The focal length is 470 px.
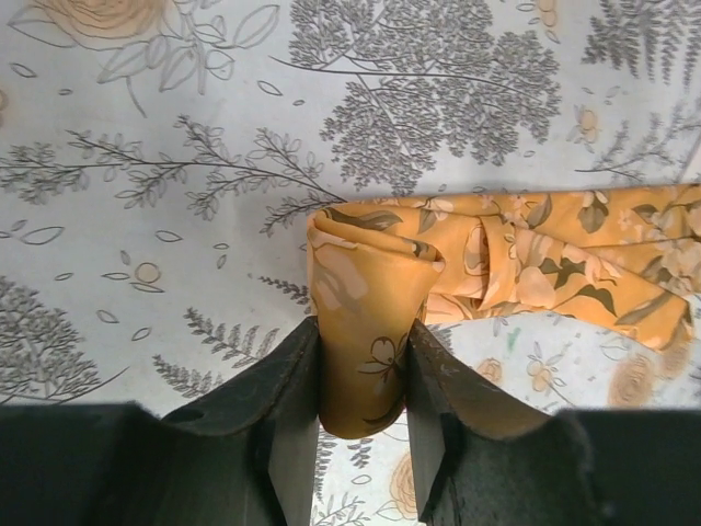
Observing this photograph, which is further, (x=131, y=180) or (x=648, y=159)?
(x=648, y=159)

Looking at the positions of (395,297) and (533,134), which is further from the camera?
(533,134)

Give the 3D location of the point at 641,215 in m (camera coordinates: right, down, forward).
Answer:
(0.158, -0.026, 0.248)

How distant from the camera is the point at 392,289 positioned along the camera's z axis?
0.118m

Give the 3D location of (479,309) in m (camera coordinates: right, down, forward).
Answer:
(0.057, 0.021, 0.207)

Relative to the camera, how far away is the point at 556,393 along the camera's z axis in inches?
9.96

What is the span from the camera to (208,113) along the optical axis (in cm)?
16.2

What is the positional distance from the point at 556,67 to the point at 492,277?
0.344ft

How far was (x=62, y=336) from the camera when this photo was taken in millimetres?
156

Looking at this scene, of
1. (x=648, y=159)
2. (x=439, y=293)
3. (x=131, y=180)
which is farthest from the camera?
(x=648, y=159)

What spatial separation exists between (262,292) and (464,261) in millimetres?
85

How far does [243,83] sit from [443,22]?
86mm

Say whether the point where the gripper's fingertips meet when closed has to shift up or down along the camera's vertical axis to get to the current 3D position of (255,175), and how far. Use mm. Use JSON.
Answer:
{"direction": "up", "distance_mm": 52}

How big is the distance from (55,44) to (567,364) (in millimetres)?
263

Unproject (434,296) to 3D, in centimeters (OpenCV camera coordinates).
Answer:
(3.5, 1.4, 19.6)

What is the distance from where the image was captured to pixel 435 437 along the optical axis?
75mm

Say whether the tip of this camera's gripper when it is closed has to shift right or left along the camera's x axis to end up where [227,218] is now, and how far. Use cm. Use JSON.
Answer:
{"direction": "left", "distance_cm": 4.8}

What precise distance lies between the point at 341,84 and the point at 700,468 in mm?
170

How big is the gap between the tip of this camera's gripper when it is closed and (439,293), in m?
0.057

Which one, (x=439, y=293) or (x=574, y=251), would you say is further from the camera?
(x=574, y=251)

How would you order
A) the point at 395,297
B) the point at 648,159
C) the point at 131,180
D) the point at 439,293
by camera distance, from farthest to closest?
the point at 648,159 → the point at 439,293 → the point at 131,180 → the point at 395,297

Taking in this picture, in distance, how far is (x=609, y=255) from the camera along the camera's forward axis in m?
0.243

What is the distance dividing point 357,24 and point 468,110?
0.059 meters

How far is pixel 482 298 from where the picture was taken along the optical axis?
0.674 ft

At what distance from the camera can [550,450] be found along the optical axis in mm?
35

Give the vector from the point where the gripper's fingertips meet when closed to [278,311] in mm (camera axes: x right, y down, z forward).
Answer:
(-32, -2, 34)

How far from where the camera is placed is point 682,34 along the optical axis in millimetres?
245
